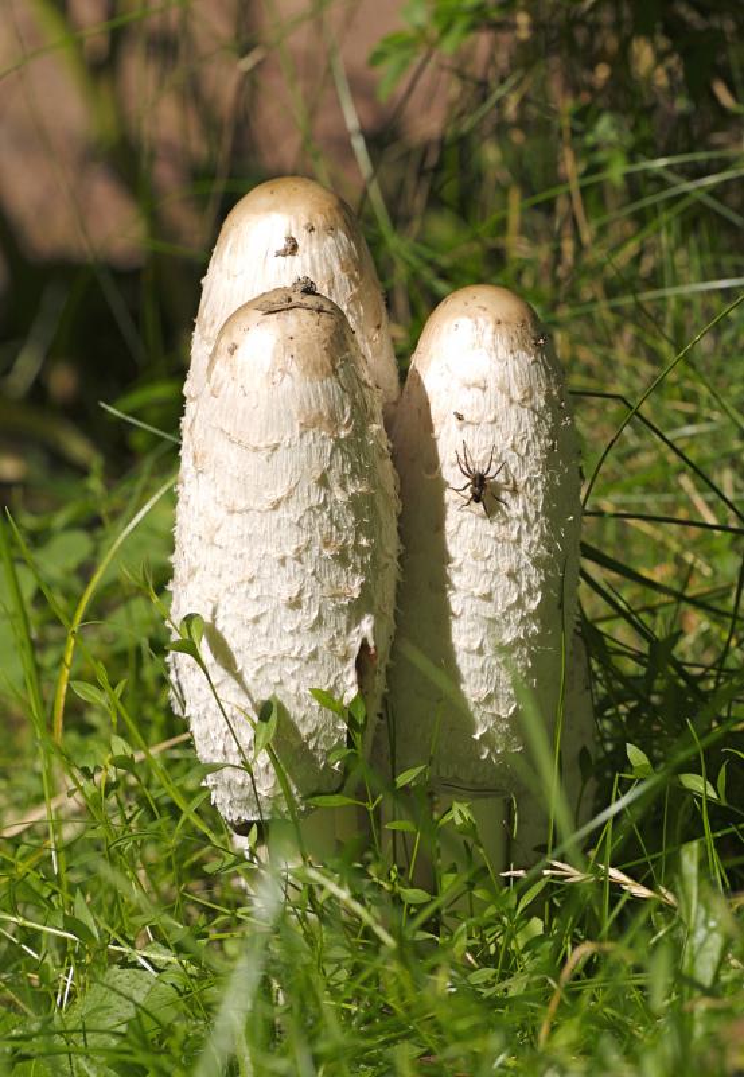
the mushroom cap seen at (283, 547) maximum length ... 12.8 centimetres.
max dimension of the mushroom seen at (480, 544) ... 14.2 centimetres.
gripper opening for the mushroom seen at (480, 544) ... 4.4 centimetres.
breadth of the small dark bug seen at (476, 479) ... 1.4 centimetres.
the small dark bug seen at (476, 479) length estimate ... 2.0 centimetres.
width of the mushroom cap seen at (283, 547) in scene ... 5.3 centimetres.
